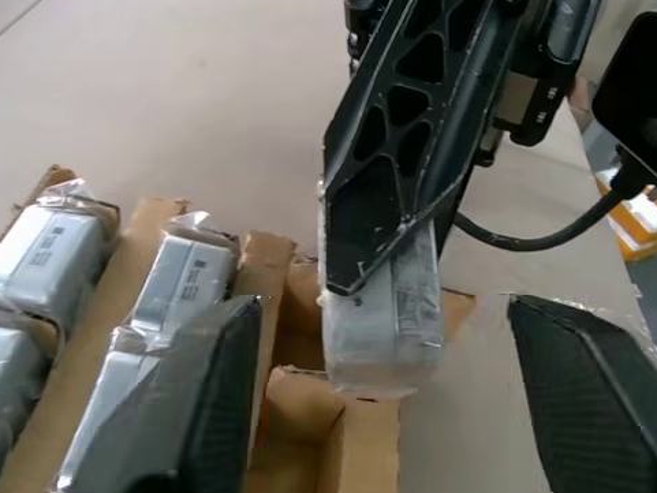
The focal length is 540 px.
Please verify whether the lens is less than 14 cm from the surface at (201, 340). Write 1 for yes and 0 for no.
1

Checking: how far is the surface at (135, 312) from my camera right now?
Approximately 15.6 cm.

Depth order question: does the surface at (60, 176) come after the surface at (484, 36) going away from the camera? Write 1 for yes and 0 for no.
1

